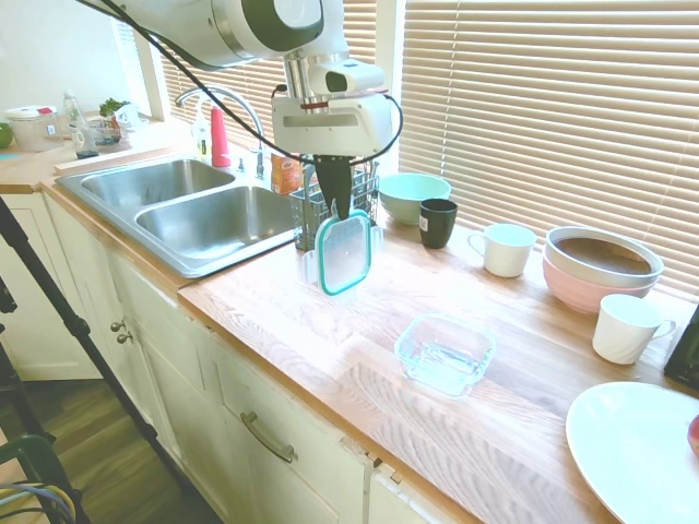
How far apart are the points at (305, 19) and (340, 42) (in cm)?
7.8
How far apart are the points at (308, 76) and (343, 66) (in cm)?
4.5
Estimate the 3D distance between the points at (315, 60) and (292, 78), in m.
0.039
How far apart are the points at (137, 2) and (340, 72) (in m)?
0.220
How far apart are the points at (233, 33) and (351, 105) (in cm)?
15.3
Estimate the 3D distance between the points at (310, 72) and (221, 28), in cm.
11.3
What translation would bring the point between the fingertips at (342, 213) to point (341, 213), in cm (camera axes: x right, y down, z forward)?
-0.1, 0.2, -1.6
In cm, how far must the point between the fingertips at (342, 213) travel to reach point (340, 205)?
2.3
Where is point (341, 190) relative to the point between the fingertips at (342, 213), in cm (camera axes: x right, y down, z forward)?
-0.1, -2.9, -3.5
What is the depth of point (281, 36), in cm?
44.5
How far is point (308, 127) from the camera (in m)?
0.594
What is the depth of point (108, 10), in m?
0.425
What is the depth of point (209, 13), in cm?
45.2
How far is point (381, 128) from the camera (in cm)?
52.7
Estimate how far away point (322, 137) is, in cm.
58.4
